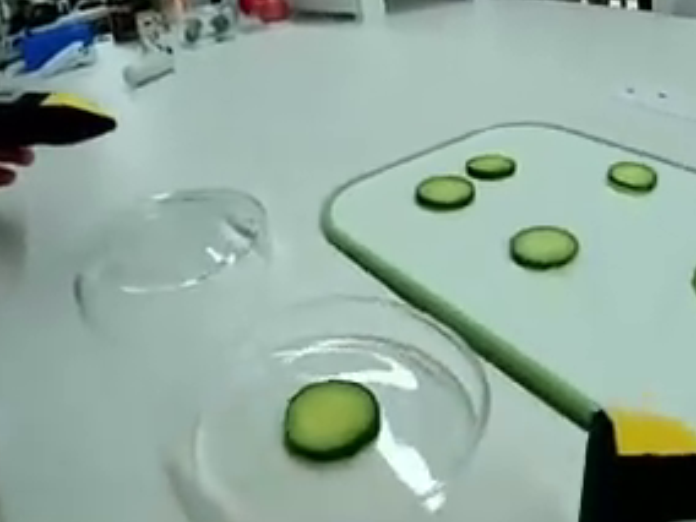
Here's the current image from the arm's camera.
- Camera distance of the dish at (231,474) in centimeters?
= 15.8
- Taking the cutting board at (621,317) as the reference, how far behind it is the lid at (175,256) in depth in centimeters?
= 8.6
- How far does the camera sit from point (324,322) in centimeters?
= 22.0
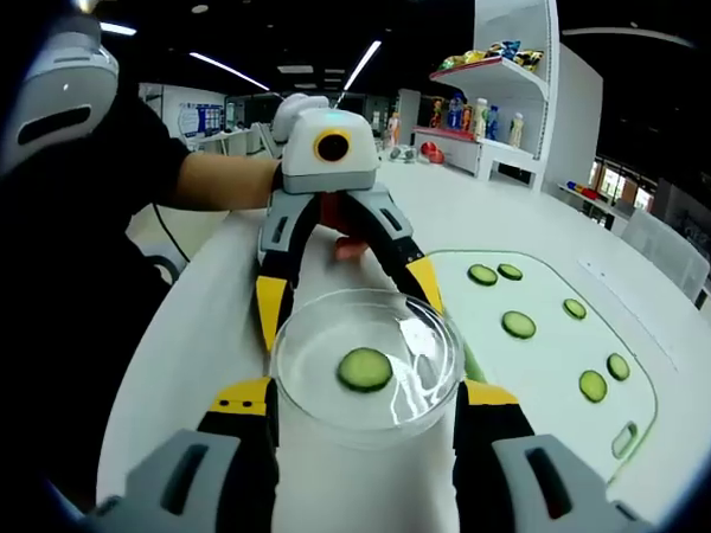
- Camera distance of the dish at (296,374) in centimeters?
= 12.2
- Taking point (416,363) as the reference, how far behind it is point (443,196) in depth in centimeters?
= 40.0
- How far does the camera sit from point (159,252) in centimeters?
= 40.6
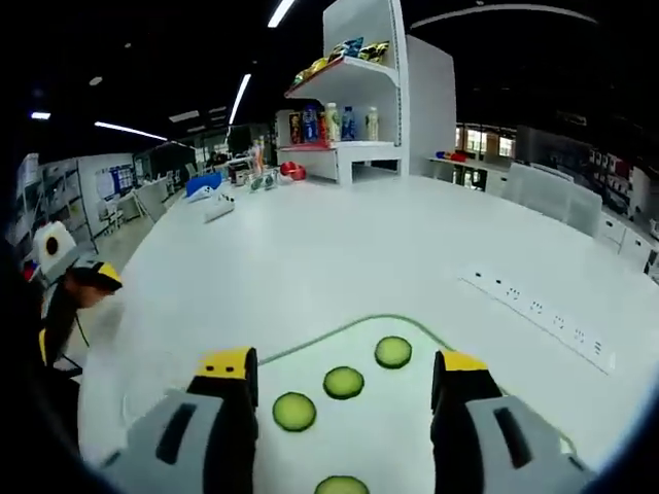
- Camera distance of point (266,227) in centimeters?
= 45.8
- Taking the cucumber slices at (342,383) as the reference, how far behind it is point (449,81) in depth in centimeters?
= 213.3
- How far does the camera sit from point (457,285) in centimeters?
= 25.2
